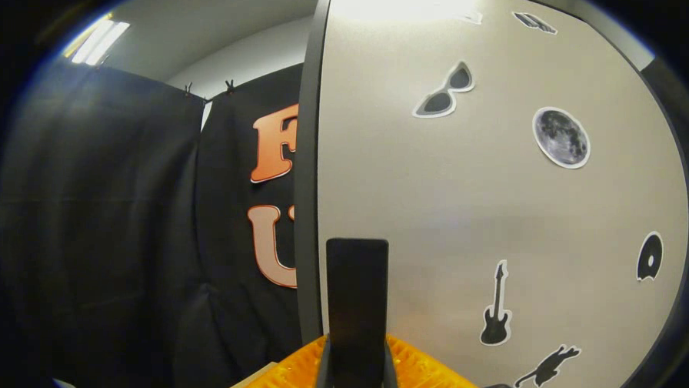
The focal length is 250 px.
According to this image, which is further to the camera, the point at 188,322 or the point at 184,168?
the point at 184,168

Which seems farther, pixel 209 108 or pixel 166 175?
pixel 209 108

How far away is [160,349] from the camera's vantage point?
594mm

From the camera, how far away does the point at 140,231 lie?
0.70m

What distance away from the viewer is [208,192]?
2.954 feet

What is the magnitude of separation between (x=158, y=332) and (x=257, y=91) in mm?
1172

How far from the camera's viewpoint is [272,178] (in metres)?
0.82

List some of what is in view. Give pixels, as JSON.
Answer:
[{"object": "shoe cabinet door", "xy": [470, 199]}, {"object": "moon", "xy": [560, 137]}, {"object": "guitar", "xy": [495, 308]}, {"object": "disc", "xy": [649, 256]}, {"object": "ceiling light", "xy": [95, 40]}, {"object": "dark upright handle", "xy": [357, 315]}]

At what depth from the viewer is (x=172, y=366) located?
593mm

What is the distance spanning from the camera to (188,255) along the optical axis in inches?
32.42

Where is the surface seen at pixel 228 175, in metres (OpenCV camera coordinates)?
(-0.440, -0.092, 0.888)

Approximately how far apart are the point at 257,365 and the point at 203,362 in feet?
0.78

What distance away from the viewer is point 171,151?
0.87 metres

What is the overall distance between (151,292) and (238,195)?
1.830ft

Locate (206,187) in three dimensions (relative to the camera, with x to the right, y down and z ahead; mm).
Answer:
(-550, -50, 906)

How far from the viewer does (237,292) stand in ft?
2.62

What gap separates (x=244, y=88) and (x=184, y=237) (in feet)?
2.47
